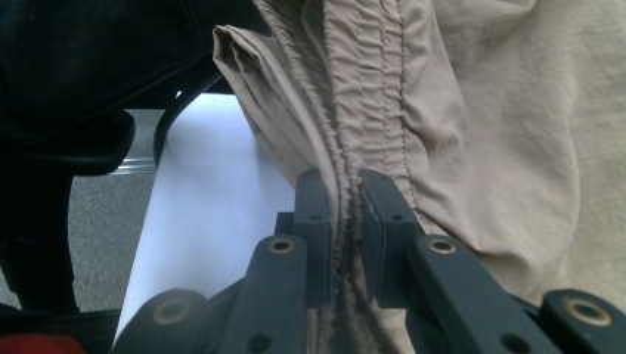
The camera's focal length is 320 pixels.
How much deeper does point (121, 65) sit in the image than point (394, 233), in metres? Digits only. -> 0.162
How much deeper does point (114, 133) sit in the image than point (96, 90), in metres? Digits only. -> 0.042
How much deeper does point (130, 211) sit in the image than point (349, 252), in metres? Digits only. -> 0.957
